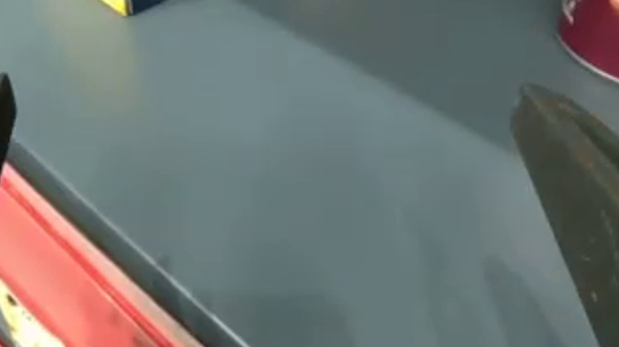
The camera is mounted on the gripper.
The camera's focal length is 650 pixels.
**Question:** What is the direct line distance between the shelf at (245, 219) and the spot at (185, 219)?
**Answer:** About 2.2 centimeters apart.

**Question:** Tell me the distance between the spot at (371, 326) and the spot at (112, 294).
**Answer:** roughly 9.0 centimeters

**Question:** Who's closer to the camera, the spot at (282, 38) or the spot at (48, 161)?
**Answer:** The spot at (48, 161), it seems.

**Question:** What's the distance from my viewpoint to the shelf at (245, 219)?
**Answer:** Close to 24.2 centimeters.

